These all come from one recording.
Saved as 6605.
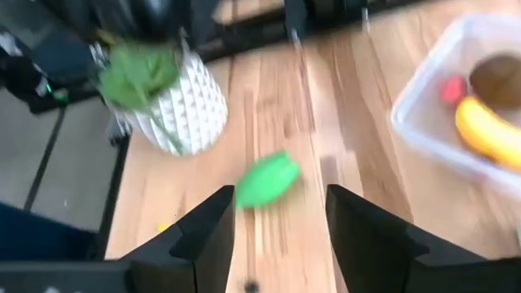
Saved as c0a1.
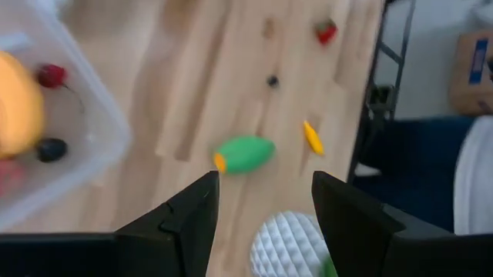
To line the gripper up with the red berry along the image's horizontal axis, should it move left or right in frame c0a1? left
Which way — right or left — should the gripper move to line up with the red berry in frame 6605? right
